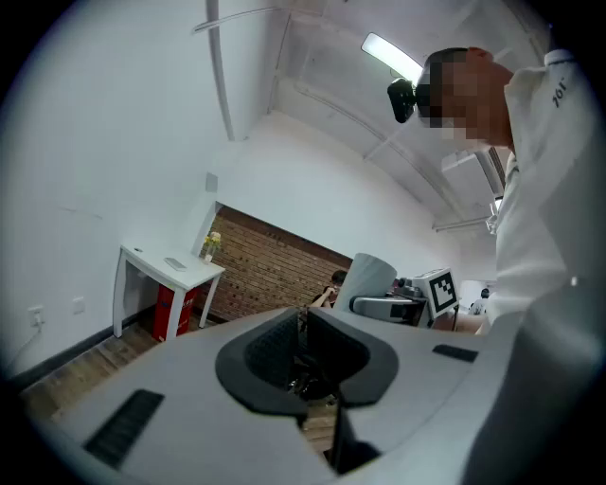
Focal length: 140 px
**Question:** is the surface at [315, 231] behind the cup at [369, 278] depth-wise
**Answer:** yes

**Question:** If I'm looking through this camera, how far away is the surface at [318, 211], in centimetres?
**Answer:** about 174.6 cm

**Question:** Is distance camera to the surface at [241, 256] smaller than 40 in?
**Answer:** no

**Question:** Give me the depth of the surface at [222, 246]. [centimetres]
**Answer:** about 159.4 cm

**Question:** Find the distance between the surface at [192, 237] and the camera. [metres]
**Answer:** about 1.339 m

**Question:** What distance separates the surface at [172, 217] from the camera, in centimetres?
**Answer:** about 104.0 cm

